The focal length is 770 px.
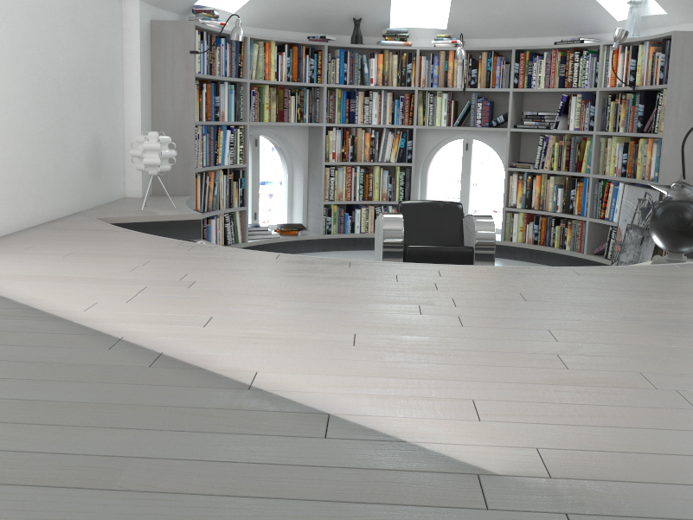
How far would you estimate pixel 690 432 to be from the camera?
1.69m

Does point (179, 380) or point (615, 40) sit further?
point (615, 40)

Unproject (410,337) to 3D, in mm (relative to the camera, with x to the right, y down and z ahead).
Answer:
(195, 234, 2347)

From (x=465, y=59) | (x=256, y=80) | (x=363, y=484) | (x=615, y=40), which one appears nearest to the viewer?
(x=363, y=484)

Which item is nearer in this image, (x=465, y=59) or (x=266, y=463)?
(x=266, y=463)

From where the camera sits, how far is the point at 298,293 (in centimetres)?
287

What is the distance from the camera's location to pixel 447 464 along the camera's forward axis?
1.50 m

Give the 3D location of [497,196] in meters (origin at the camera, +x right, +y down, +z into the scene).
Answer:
(6.31, -2.65, 32.19)

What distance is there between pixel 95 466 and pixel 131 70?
477 centimetres

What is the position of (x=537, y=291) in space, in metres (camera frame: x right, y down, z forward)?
(0.75, 0.12, 3.03)

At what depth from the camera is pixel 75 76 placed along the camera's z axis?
481cm

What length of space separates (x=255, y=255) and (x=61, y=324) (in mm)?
1338

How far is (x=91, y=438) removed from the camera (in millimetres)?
1560

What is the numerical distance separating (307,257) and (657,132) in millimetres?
3709

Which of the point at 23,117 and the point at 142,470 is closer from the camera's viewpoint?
the point at 142,470

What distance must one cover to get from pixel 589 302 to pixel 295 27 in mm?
5383

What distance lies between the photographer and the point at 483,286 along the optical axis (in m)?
3.08

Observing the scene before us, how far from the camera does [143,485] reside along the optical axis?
1.37m

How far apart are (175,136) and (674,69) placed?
3.88 meters

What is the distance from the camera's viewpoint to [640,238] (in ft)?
19.9

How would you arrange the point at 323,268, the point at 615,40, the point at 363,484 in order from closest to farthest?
the point at 363,484 < the point at 323,268 < the point at 615,40

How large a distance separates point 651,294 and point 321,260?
1416 millimetres

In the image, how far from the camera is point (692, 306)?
2852mm
